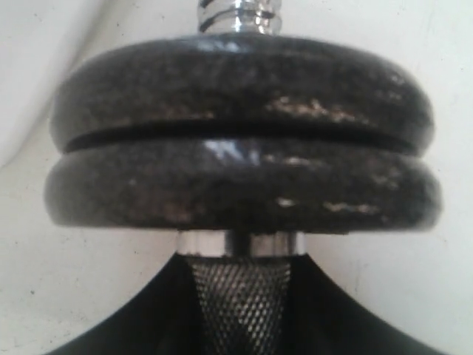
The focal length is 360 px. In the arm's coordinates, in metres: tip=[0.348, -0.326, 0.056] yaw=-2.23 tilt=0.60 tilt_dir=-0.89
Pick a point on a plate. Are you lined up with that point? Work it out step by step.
Plate: at (240, 89)
Spot straight below the gripper: (240, 258)
Error right in the picture ≈ -0.012 m
Error up in the picture ≈ 0.030 m
Picture right, in the arm's axes = (cos(yaw), sin(yaw)) = (cos(-2.23), sin(-2.23)) = (-0.612, -0.790)
Picture up, in the arm's axes = (-sin(yaw), cos(yaw)) = (0.790, -0.612)
Move = error right × picture right + error up × picture up = -0.012 × (-0.612, -0.790) + 0.030 × (0.790, -0.612) = (0.031, -0.009) m
Target = tip + move = (0.348, -0.326) + (0.031, -0.009) = (0.379, -0.335) m
Length of the move = √(0.031² + (-0.009)²) = 0.032 m
Lined up (within 0.02 m)? 0.032 ≥ 0.02, so no
